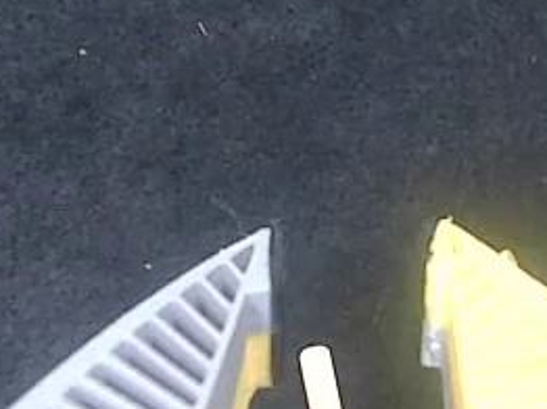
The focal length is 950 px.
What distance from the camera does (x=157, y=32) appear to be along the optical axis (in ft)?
0.62

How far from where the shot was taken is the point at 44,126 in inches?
7.26

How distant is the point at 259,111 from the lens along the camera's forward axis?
18.9 centimetres

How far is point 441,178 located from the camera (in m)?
0.19

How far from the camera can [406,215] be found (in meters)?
0.19

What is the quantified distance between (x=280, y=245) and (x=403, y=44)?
4.9 centimetres

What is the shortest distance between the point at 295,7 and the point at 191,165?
3.9 cm

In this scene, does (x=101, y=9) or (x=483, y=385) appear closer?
(x=483, y=385)

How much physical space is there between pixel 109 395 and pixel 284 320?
87 mm

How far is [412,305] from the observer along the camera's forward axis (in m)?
0.19

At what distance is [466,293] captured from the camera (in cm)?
12.5

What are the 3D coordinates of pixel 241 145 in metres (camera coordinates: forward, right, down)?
(0.188, -0.006, -0.012)

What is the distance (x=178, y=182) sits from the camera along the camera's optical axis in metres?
0.19

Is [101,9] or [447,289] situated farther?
[101,9]

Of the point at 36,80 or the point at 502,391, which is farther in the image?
the point at 36,80

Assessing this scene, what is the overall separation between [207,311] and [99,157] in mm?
73

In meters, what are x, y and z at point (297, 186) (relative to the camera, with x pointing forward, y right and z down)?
(0.188, 0.005, -0.003)

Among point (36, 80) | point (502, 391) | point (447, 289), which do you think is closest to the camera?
point (502, 391)

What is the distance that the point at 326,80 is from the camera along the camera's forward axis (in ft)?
0.63

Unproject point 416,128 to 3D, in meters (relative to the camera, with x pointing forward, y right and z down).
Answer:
(0.192, 0.029, -0.015)

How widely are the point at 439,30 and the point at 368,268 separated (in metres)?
0.05

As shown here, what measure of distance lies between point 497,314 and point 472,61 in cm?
8.7

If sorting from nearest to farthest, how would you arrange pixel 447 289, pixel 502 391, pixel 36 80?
pixel 502 391, pixel 447 289, pixel 36 80
